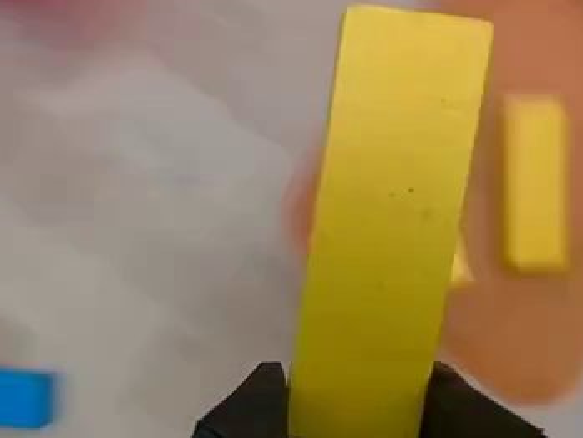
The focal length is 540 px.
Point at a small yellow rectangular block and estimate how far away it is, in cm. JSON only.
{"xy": [535, 119], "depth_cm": 23.7}
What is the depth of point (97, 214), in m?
0.26
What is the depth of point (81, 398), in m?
0.26
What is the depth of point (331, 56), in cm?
25.2
